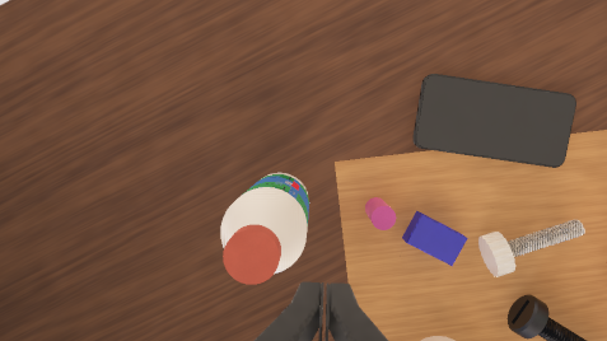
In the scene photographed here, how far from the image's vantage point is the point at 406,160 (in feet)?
1.326

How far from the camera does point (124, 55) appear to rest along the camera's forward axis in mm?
405

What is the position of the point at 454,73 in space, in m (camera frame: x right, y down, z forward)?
(0.139, -0.089, 0.397)

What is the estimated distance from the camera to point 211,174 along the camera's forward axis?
412 millimetres

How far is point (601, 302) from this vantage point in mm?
411

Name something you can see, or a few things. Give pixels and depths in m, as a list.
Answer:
- phone [494, 120]: 0.391 m
- bottle [257, 242]: 0.231 m
- cylinder [379, 214]: 0.361 m
- block [434, 238]: 0.389 m
- bolt [504, 251]: 0.373 m

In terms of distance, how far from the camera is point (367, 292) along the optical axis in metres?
0.416

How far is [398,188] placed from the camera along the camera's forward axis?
1.335 feet

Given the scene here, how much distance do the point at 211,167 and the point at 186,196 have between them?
0.037 m

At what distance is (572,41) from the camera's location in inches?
15.42

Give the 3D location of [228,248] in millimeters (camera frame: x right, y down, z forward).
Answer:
(-40, 41, 232)

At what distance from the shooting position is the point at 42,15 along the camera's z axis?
1.324 ft

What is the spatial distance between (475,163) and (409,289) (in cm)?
13.5

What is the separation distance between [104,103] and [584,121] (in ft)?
1.457
